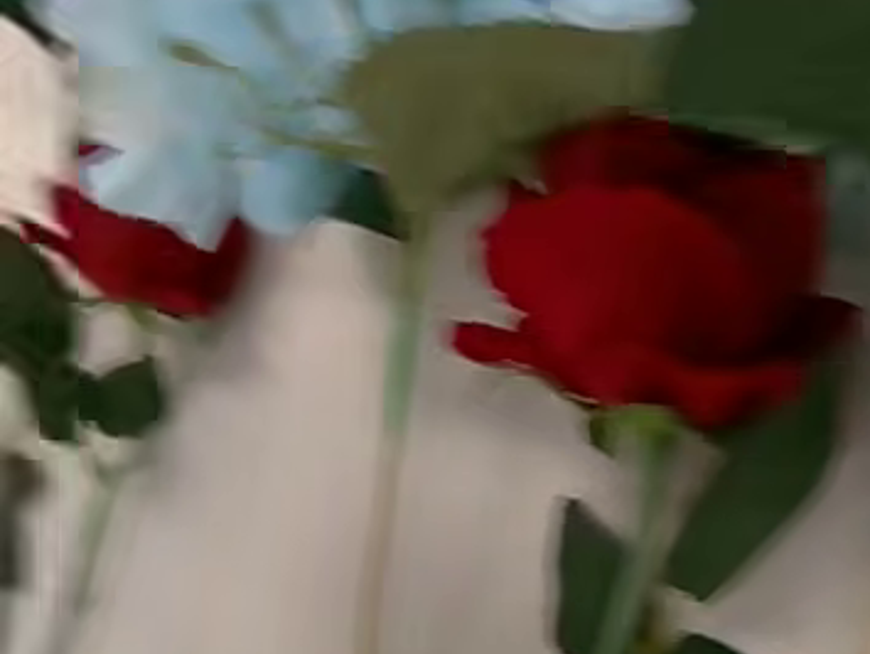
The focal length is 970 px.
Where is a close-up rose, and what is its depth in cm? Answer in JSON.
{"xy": [627, 259], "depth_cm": 19.0}
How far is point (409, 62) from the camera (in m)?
0.188
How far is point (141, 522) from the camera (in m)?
0.416
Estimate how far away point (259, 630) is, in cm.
35.6
